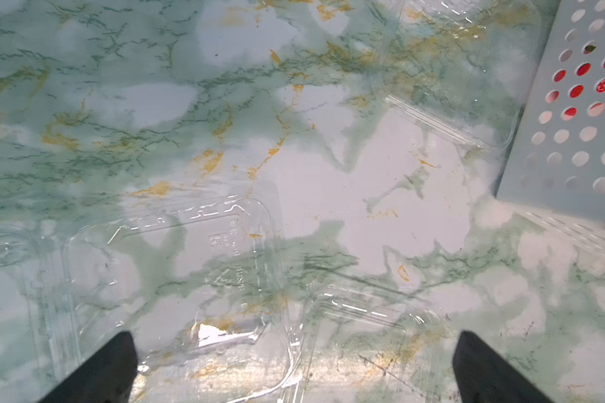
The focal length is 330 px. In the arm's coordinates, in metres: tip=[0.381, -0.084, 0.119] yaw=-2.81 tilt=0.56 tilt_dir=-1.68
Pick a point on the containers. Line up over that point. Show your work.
Containers: at (179, 290)
Going straight down, the gripper lands at: (242, 261)
Error right in the picture ≈ -0.036 m
Error up in the picture ≈ -0.014 m
Picture right, in the arm's axes = (cos(yaw), sin(yaw)) = (cos(-2.81), sin(-2.81)) = (-0.946, -0.326)
Picture up, in the arm's axes = (-sin(yaw), cos(yaw)) = (0.326, -0.946)
Move = error right * picture right + error up * picture up = -0.036 * (-0.946, -0.326) + (-0.014) * (0.326, -0.946) = (0.029, 0.025) m
Goal = tip + move = (0.381, -0.084) + (0.029, 0.025) = (0.410, -0.059) m
Length of the move = sqrt(0.029^2 + 0.025^2) = 0.038 m
Lined up before the move (within 0.02 m)? 0.038 >= 0.02, so no
